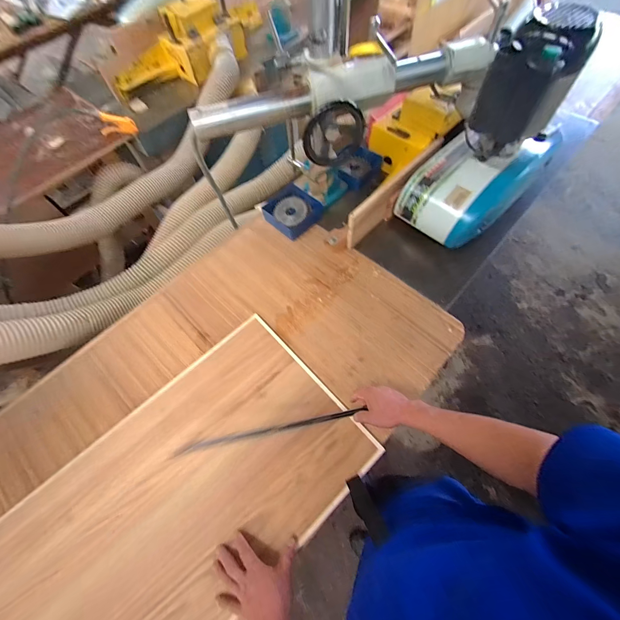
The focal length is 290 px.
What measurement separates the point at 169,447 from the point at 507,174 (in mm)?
1144

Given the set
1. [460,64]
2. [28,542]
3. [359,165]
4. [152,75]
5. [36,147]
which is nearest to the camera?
[28,542]

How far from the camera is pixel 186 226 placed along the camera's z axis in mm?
1187

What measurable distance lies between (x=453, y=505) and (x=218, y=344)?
25.15 inches

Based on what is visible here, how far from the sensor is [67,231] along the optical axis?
50.71 inches

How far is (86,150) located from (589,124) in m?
2.254

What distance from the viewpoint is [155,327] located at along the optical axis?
0.851 meters

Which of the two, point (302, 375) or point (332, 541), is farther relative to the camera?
point (332, 541)

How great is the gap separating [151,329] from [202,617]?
0.665 meters

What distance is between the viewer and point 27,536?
620mm

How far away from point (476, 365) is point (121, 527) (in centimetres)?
174.2

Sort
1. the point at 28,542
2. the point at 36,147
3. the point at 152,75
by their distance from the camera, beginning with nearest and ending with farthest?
the point at 28,542
the point at 36,147
the point at 152,75

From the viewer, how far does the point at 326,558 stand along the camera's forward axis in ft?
4.194

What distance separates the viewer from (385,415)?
0.581 metres

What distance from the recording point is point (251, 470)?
647mm

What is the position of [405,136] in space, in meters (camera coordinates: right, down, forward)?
(0.333, -0.602, 1.004)

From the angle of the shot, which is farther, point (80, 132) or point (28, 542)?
point (80, 132)

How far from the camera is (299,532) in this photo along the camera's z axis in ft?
1.974

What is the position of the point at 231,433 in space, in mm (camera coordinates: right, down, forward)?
(-186, 292, 684)

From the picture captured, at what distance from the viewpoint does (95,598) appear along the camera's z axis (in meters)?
0.569

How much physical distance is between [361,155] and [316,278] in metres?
0.564

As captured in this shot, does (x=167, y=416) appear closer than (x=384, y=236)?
Yes

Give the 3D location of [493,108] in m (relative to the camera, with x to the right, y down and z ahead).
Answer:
(0.433, -0.475, 0.682)
